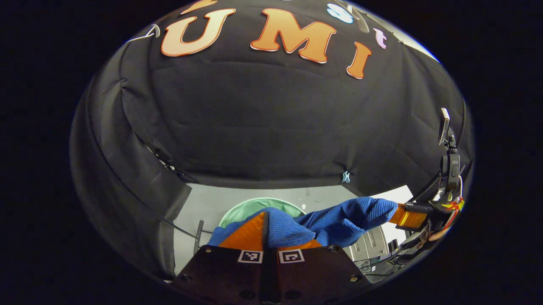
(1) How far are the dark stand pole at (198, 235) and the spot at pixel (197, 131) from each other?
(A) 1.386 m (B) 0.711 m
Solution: B
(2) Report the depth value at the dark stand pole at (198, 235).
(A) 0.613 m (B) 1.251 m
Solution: A
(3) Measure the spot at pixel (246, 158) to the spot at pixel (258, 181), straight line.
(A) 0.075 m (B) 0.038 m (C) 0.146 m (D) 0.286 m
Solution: D
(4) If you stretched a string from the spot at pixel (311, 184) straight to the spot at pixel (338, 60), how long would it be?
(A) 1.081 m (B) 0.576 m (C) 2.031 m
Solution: A
